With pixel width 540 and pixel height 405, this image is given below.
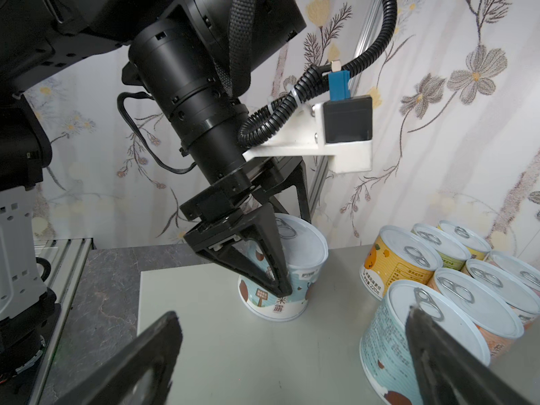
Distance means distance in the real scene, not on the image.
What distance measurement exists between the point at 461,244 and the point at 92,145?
0.800m

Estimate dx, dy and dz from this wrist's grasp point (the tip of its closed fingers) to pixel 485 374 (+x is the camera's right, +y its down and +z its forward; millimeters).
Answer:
(47, -5, -40)

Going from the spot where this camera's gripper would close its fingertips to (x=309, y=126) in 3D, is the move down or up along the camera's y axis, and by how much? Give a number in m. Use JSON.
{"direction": "up", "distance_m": 0.098}

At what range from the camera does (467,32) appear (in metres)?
0.476

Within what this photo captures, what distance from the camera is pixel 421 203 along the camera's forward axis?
578 mm

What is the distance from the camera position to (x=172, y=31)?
0.166m

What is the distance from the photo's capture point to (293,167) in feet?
0.700

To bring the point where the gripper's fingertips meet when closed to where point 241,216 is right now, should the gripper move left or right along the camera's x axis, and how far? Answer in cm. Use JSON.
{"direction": "left", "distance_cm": 2.7}

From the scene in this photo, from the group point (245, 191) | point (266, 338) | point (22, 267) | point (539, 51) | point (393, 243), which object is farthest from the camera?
point (539, 51)

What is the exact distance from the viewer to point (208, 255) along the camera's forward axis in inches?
7.16

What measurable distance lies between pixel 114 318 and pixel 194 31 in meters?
0.591

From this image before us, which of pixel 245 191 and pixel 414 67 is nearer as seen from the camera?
pixel 245 191

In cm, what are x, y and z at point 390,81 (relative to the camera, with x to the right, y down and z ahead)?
(36.9, -34.7, 65.4)

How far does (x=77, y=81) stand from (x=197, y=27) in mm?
563

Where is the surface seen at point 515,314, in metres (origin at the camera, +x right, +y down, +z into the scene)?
(0.231, 0.099, 0.195)

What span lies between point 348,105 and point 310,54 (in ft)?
2.197

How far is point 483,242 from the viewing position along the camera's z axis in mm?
329

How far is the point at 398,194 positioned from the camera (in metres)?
0.638

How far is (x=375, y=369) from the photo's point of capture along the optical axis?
17.9 cm

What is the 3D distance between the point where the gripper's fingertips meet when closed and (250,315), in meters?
0.129

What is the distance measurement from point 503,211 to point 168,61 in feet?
2.047

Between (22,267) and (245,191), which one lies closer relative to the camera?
(245,191)

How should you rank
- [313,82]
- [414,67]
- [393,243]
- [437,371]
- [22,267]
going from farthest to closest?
[414,67] > [22,267] > [393,243] > [313,82] > [437,371]

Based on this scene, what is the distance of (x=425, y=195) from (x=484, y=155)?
15.0 cm

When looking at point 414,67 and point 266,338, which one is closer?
point 266,338

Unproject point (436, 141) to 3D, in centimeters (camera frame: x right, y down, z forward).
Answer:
(42.8, -14.6, 54.2)

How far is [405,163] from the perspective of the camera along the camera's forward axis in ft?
2.026
